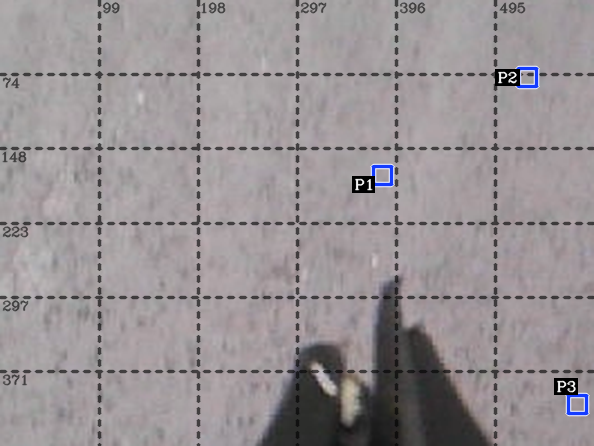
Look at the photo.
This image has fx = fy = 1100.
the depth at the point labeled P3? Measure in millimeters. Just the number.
332
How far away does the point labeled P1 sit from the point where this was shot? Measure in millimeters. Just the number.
407
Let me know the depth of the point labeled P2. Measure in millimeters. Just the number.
471
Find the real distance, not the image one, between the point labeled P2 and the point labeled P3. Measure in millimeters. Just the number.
183
